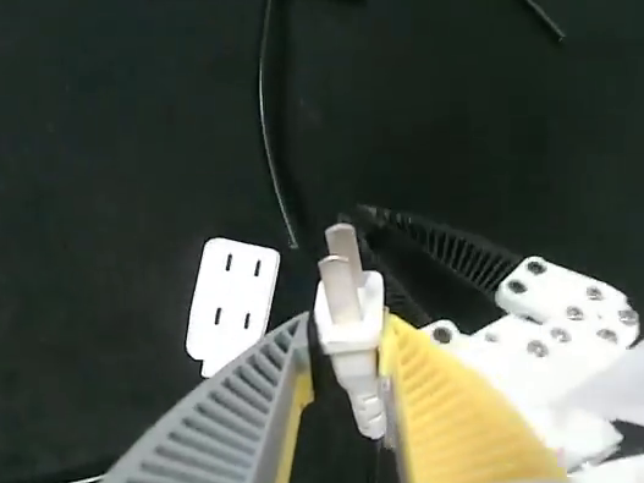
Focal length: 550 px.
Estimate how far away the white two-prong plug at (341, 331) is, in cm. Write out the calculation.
True size ≈ 1.4 cm
Edge pixels: (318, 331), (381, 331)
Size in the image = 381 - 318 = 63 px
Depth = focal length * true size / size in the image = 550 * 1.4 / 63 = 12.2 cm
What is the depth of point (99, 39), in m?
0.240
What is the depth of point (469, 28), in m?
0.289
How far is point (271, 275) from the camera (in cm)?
25.0
